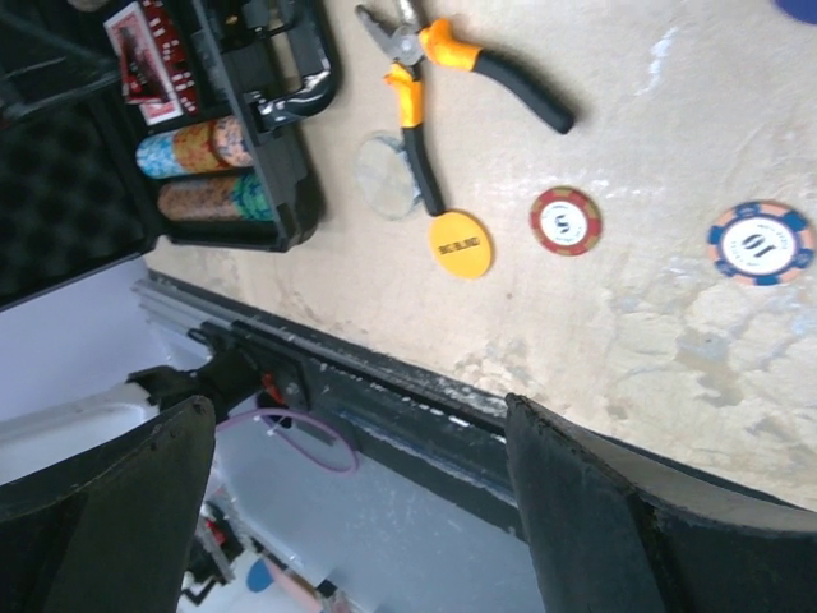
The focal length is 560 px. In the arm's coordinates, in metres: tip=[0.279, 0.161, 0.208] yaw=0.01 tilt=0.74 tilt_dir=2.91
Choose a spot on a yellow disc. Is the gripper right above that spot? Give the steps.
Yellow disc: at (460, 243)
Going straight down, the gripper lands at: (634, 180)
Error right in the picture ≈ -0.095 m
Error up in the picture ≈ -0.073 m
Picture right, in the arm's axes = (cos(yaw), sin(yaw)) = (cos(0.01), sin(0.01)) = (1.000, 0.010)
Picture up, in the arm's axes = (-sin(yaw), cos(yaw)) = (-0.010, 1.000)
Move = error right · picture right + error up · picture up = -0.095 · (1.000, 0.010) + (-0.073) · (-0.010, 1.000) = (-0.094, -0.074) m
Goal = tip + move = (0.279, 0.161) + (-0.094, -0.074) = (0.185, 0.087) m
Length of the move = √((-0.094)² + (-0.074)²) = 0.120 m
Lined up (within 0.02 m)? 0.120 ≥ 0.02, so no
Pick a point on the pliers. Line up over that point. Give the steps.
Pliers: at (411, 41)
Going straight down, the gripper lands at: (634, 180)
Error right in the picture ≈ -0.130 m
Error up in the picture ≈ 0.046 m
Picture right, in the arm's axes = (cos(yaw), sin(yaw)) = (cos(0.01), sin(0.01)) = (1.000, 0.010)
Picture up, in the arm's axes = (-sin(yaw), cos(yaw)) = (-0.010, 1.000)
Move = error right · picture right + error up · picture up = -0.130 · (1.000, 0.010) + 0.046 · (-0.010, 1.000) = (-0.130, 0.045) m
Goal = tip + move = (0.279, 0.161) + (-0.130, 0.045) = (0.149, 0.206) m
Length of the move = √((-0.130)² + 0.045²) = 0.138 m
Already lined up (within 0.02 m)? 0.138 ≥ 0.02, so no
